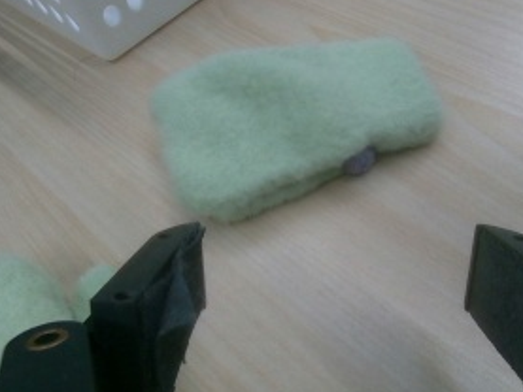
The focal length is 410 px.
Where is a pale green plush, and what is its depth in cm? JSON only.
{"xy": [269, 112], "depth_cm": 15.7}
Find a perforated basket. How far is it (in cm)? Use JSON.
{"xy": [104, 21], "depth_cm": 20.1}
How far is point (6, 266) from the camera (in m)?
0.130
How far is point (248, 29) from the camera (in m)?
0.222
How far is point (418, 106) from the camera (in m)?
0.164
